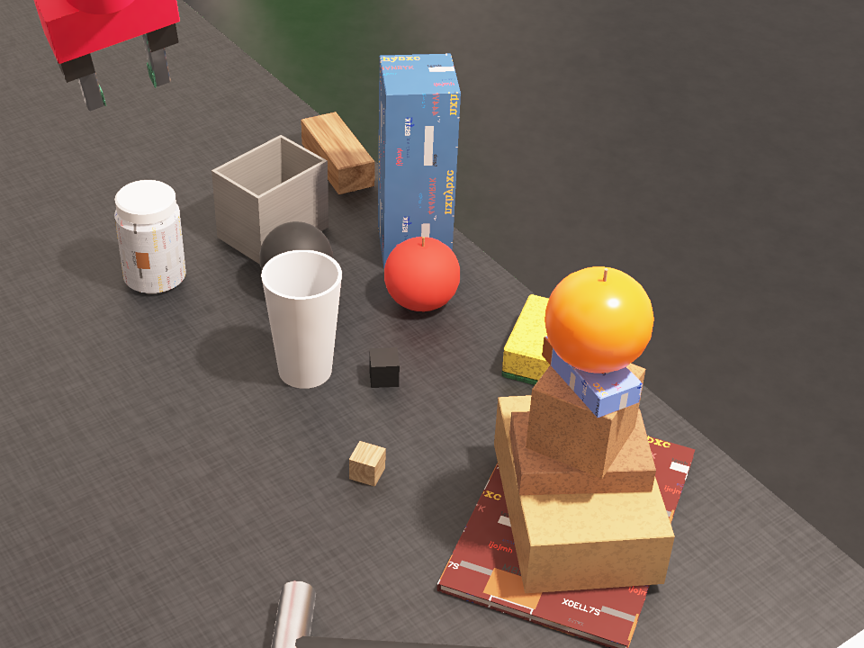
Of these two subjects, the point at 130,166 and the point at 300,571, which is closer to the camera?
the point at 300,571

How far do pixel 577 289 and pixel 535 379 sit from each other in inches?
11.18

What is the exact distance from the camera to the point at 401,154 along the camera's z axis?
1.28 meters

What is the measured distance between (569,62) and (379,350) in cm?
246.3

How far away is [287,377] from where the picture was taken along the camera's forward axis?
1.22 m

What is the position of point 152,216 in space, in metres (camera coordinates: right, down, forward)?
(-0.259, -0.100, 1.262)

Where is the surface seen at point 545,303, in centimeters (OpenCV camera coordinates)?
(10.7, -1.9, 127.6)

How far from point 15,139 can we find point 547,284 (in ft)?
4.91

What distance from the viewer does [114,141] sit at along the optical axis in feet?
5.01

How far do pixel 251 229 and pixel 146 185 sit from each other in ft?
0.37

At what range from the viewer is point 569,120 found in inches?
131.41

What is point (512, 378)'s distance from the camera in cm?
124.4

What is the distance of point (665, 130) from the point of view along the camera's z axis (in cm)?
331.8

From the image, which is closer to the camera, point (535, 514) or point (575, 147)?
point (535, 514)

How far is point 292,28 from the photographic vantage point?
11.971ft

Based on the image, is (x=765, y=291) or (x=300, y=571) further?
(x=765, y=291)

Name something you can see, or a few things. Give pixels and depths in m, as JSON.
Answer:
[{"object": "block", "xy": [338, 152], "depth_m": 1.463}, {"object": "cube", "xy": [367, 463], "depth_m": 1.126}]

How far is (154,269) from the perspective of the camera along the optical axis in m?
1.30
